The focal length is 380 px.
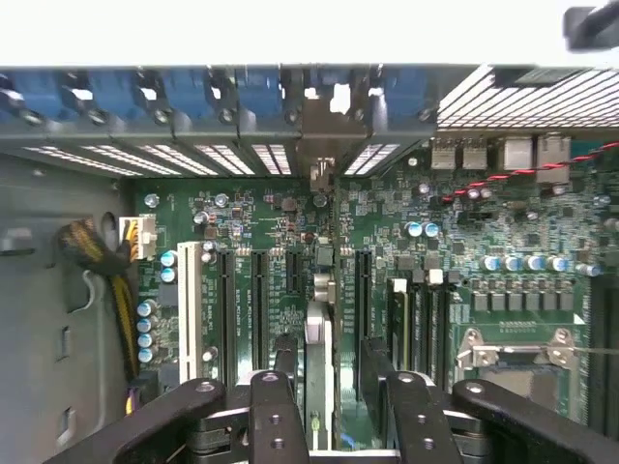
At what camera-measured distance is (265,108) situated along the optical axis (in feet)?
0.37

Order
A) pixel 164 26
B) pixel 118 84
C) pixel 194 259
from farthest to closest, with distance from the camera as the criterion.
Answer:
pixel 194 259 → pixel 118 84 → pixel 164 26

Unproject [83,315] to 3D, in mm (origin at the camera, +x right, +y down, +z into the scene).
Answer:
(-111, 39, 187)

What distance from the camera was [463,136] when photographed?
0.663 feet

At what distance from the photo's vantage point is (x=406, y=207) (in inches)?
8.96

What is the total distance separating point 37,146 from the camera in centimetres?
12.9

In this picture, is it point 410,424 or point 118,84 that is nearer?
point 410,424

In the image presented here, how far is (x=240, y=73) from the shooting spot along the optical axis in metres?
0.10

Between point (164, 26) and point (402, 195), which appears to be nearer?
point (164, 26)

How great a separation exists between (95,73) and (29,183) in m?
0.08

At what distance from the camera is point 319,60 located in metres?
0.08

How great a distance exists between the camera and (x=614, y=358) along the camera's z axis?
0.755ft

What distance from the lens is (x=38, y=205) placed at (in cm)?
15.5

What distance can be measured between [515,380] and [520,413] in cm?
16.7

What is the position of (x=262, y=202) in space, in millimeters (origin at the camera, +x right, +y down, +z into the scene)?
(-27, -20, 227)

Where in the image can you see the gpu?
(321, 329)

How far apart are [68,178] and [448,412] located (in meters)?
0.18

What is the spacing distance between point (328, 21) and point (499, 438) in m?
0.10
